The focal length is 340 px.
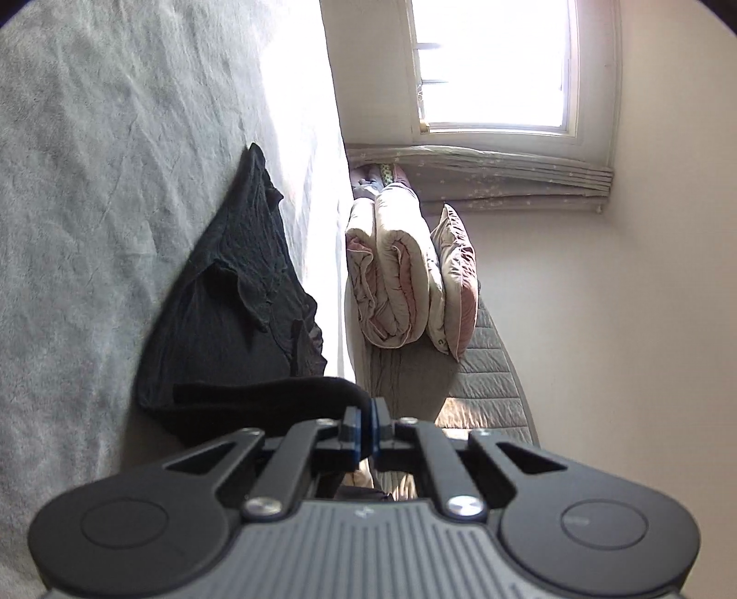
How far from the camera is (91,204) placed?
0.387 ft

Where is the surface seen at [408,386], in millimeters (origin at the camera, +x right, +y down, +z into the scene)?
(179, 247, 1355)

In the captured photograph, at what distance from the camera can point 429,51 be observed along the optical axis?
1910 mm

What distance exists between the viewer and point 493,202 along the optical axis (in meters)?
2.55

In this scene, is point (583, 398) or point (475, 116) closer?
point (583, 398)

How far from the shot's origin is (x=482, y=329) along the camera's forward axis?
1.65 m

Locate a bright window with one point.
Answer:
(493, 60)

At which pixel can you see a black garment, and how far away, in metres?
(230, 295), 0.268 metres

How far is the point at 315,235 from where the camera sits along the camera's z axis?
26.56 inches

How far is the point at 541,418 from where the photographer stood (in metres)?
1.36

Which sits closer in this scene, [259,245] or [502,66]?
[259,245]

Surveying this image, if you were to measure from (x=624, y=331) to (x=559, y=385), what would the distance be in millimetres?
690

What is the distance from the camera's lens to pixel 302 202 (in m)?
0.57

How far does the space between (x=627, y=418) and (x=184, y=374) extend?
1886 mm

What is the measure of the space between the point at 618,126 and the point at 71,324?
3399 millimetres

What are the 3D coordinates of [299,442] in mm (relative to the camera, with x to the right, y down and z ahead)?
(-18, 33, 91)

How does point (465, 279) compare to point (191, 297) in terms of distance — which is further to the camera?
point (465, 279)

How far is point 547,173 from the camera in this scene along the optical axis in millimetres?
2270

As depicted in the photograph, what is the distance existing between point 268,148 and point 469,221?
2422 millimetres

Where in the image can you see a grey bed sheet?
(92,184)
